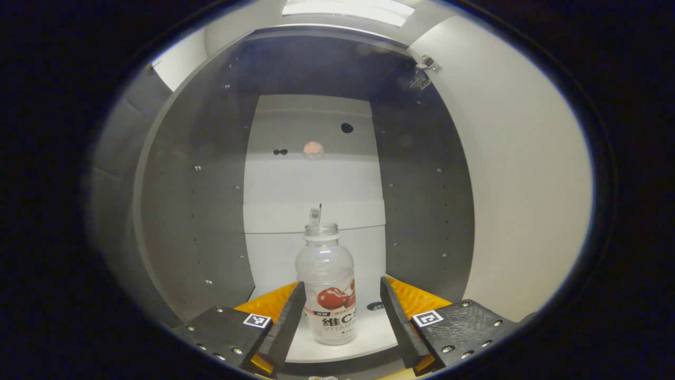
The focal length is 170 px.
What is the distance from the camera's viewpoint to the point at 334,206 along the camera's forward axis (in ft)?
1.39

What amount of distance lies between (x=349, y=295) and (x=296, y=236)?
262 millimetres

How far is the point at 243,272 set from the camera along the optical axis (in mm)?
284

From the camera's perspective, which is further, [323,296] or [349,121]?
[349,121]

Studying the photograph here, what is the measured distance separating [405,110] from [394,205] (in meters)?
0.26

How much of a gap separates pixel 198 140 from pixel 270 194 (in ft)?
0.81

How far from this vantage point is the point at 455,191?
21.5 cm

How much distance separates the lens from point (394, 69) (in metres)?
0.30

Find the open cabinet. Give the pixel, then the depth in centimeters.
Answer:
[200, 221], 16.3 centimeters

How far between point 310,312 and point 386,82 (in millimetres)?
580

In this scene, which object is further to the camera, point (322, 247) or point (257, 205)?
point (257, 205)

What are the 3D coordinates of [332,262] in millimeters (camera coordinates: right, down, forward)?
(-4, 79, 155)

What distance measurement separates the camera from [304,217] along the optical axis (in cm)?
40.0

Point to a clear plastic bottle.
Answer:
(328, 285)

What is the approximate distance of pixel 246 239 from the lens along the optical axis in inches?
13.77

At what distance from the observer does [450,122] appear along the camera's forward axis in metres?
0.20

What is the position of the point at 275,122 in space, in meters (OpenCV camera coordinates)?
(-0.169, -0.220, 0.412)

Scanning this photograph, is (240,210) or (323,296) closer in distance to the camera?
(323,296)

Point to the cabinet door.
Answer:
(527, 200)

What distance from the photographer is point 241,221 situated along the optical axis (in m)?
0.34
